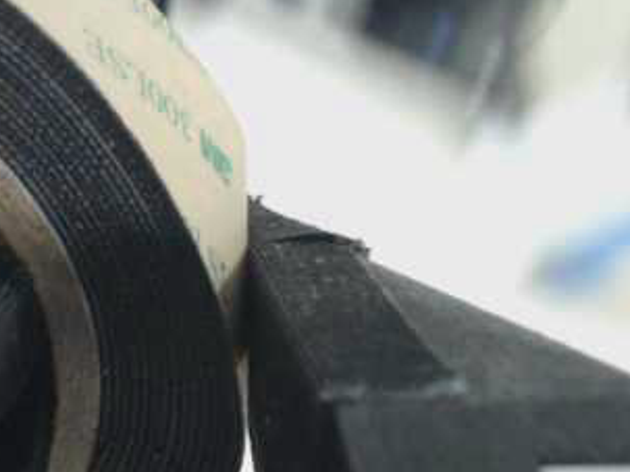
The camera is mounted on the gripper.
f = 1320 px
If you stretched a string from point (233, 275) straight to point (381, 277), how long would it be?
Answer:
0.017m
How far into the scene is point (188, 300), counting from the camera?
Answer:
0.125m
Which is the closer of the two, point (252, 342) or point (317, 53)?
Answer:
point (252, 342)
